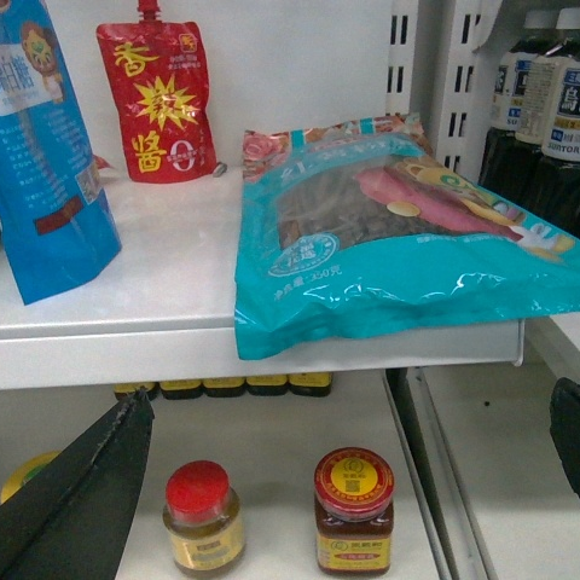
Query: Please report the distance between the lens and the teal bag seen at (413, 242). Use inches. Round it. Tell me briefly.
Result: That's 10 inches.
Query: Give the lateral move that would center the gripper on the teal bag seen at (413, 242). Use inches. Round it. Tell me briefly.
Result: 2 inches to the right.
